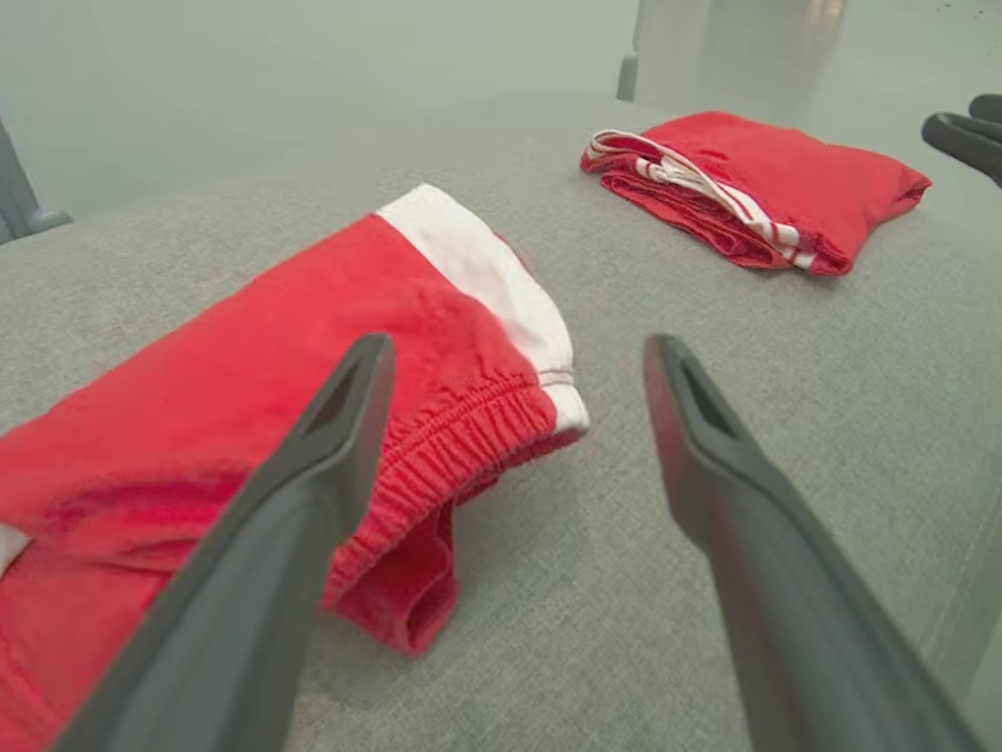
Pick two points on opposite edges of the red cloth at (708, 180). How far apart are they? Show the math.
Physical size ≈ 18.5 cm
Opposite edges: (588, 146), (871, 227)
Size in pixels = √((871 − 588)² + (227 − 146)²) = 294 px
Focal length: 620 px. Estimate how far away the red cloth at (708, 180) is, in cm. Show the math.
Distance from the camera = focal length × physical size ÷ size in pixels = 620 × 18.5 ÷ 294 = 39.0 cm
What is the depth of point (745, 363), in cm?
29.9
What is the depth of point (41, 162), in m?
0.619
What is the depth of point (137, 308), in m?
0.300
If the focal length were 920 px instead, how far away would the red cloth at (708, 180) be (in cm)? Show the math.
Distance from the camera = focal length × physical size ÷ size in pixels = 920 × 18.5 ÷ 294 = 57.9 cm
